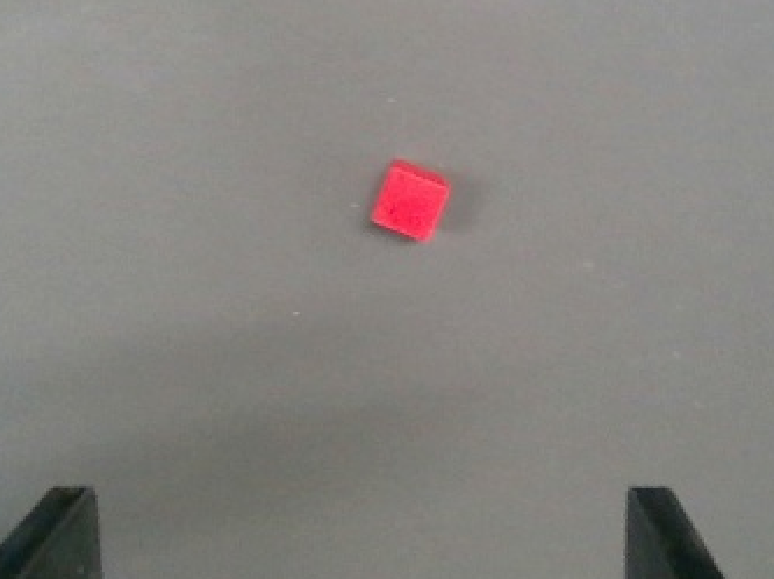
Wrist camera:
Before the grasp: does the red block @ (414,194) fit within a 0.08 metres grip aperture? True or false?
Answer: true
